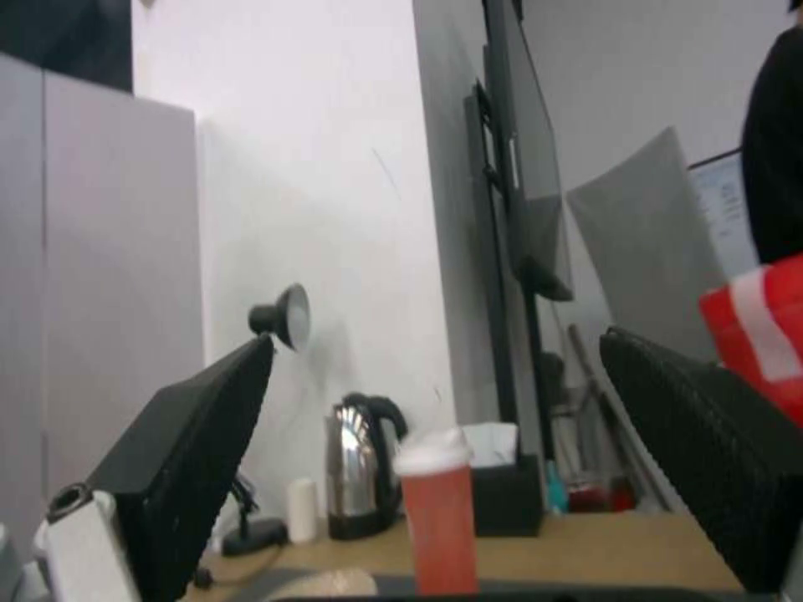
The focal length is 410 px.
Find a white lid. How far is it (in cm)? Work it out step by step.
Position in the image: (427, 452)
Edges: (396, 456), (469, 447)
Span in the image = √((469 − 396)² + (456 − 447)²) = 74 px
Actual span ≈ 8.1 cm
Depth = focal length × actual span / span in the image = 410 × 8.1 / 74 = 44.9 cm
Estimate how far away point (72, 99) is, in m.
1.18
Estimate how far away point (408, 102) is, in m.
1.03
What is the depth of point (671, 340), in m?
1.61
